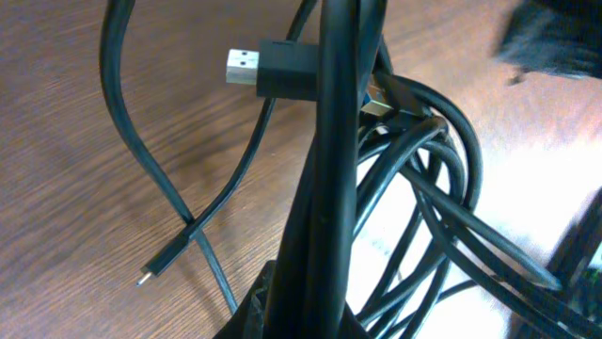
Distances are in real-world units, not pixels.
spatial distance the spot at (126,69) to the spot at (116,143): 1.8 in
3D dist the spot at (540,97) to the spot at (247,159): 15.9 in
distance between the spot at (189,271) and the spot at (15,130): 4.7 in
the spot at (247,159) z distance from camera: 8.2 in
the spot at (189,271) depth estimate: 7.4 in
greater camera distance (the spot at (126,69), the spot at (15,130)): The spot at (126,69)
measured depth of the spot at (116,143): 6.9 in
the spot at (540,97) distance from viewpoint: 15.5 in
